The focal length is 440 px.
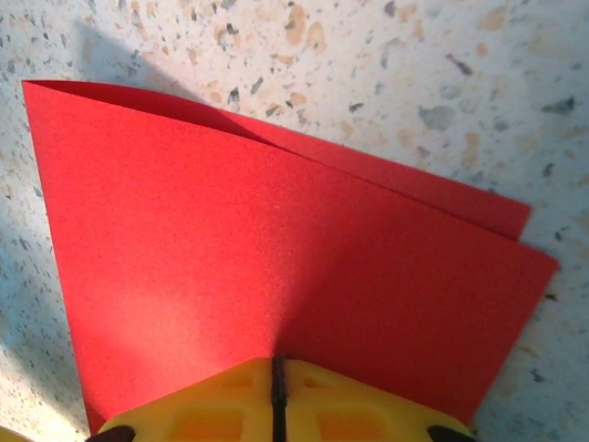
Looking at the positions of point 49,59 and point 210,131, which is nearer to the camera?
point 210,131

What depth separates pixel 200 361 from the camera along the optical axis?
0.103 m

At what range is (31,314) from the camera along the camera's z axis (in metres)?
0.155

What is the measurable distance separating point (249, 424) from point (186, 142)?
0.165 feet

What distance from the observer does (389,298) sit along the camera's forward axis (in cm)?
7.2

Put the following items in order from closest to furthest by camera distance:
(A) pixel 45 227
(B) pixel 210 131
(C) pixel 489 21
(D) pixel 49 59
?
(C) pixel 489 21
(B) pixel 210 131
(D) pixel 49 59
(A) pixel 45 227

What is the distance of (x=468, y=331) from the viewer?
6.7 cm

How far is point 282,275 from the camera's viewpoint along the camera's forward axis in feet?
0.266

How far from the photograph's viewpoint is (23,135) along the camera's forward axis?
0.390ft

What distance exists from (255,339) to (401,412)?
0.113 feet

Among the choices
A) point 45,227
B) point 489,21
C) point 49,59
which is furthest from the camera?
point 45,227

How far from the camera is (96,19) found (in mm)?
89

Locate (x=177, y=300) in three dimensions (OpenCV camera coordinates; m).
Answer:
(-0.027, 0.018, 0.099)

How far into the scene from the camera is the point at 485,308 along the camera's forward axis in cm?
6.5

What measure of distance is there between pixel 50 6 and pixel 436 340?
4.23 inches

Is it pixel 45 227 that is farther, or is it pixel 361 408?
pixel 45 227

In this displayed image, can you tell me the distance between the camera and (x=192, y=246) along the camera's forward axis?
0.296ft

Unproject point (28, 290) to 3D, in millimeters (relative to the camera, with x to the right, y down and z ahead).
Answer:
(-96, 25, 150)

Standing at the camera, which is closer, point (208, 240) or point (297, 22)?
point (297, 22)

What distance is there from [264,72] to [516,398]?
2.59 inches

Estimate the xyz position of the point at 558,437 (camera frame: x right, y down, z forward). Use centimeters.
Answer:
(4.0, 3.2, 6.7)

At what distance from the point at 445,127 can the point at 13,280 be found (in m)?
0.159

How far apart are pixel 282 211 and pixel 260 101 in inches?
0.77
